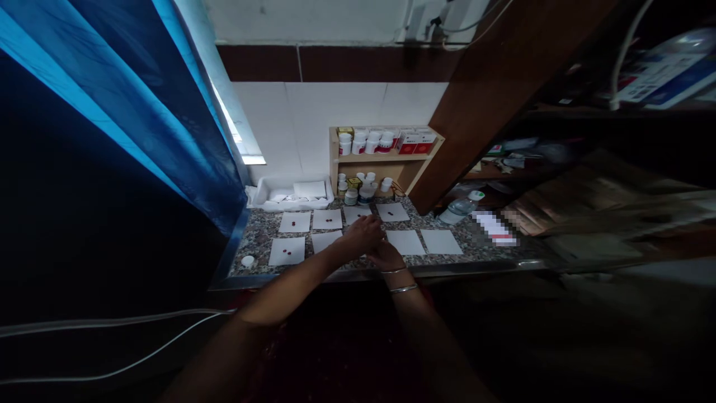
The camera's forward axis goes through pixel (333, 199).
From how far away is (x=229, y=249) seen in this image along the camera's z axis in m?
0.523

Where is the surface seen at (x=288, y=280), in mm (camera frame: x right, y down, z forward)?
(-71, 169, 280)

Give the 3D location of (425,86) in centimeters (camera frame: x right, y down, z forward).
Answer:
(23.4, -38.2, 44.8)

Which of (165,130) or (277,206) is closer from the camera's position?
(165,130)

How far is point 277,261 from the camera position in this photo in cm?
49.1

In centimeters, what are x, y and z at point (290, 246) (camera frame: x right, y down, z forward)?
(-12.5, 18.3, 52.1)

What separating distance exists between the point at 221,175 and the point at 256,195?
6.58 inches

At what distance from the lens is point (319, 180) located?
699 millimetres

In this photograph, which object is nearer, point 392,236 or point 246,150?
point 392,236

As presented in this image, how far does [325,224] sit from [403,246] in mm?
252

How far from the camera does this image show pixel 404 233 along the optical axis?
56.0cm

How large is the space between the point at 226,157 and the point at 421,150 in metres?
0.568

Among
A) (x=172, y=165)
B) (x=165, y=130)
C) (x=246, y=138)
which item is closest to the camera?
(x=165, y=130)

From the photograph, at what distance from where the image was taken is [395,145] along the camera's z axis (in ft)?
1.715

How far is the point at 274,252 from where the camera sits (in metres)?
0.510

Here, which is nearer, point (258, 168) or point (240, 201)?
point (258, 168)

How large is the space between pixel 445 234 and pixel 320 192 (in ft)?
1.489

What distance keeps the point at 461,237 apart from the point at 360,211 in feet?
1.092

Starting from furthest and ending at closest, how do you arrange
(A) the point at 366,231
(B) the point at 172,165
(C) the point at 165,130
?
(B) the point at 172,165 > (C) the point at 165,130 > (A) the point at 366,231

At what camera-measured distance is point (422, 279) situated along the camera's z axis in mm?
698

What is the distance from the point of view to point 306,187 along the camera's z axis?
0.678 metres

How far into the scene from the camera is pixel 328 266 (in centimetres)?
29.9

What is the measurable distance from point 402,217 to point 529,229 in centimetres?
35.5
